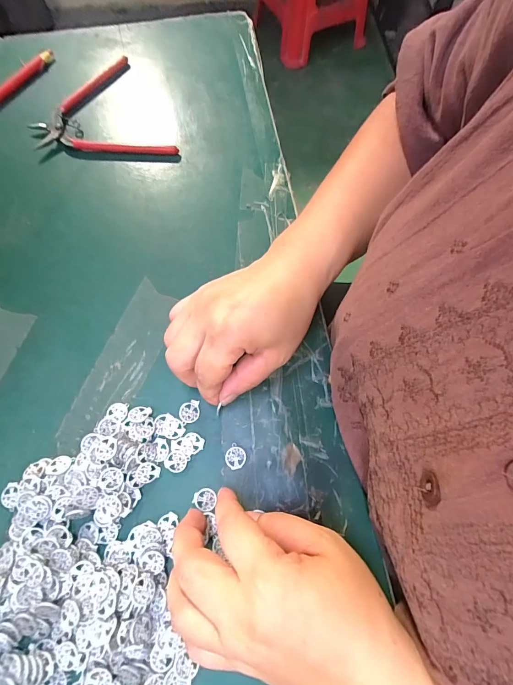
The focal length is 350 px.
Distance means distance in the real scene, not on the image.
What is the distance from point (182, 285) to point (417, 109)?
0.220 m

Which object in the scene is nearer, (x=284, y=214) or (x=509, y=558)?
(x=509, y=558)

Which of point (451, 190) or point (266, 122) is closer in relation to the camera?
point (451, 190)

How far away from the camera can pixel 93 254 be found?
30.7 cm

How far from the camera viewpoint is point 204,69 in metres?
0.379

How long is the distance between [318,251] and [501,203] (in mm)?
107

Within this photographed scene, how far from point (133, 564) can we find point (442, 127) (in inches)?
13.94

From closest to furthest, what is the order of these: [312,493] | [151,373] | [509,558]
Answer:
[509,558] < [312,493] < [151,373]

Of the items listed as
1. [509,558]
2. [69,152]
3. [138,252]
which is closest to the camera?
[509,558]

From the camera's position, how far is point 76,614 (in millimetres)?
209

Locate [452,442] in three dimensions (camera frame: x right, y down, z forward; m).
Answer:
(0.081, 0.042, 0.144)

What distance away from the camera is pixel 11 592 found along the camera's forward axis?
217mm

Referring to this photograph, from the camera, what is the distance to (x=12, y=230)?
12.43 inches

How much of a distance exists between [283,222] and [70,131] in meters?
0.235

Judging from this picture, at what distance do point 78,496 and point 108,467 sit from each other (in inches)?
0.98

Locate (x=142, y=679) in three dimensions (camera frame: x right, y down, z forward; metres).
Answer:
(-0.068, 0.201, 0.206)

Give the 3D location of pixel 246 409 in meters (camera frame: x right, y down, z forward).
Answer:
(-0.008, 0.051, 0.264)

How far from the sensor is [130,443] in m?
0.245

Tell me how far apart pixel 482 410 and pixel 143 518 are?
21.7 cm

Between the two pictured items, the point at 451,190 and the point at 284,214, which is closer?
the point at 451,190

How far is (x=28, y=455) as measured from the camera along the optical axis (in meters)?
0.252

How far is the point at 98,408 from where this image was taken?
0.863 feet

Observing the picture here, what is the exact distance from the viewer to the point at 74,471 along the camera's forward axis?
0.789 ft
